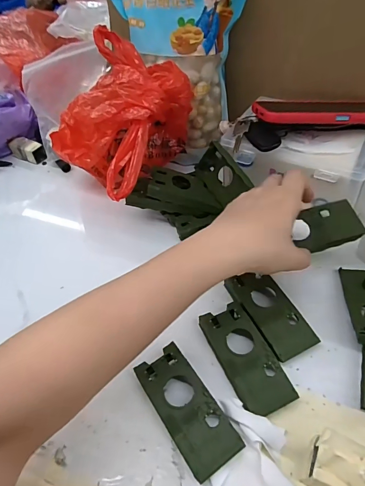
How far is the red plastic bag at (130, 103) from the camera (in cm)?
43.6
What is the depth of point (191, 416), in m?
0.288
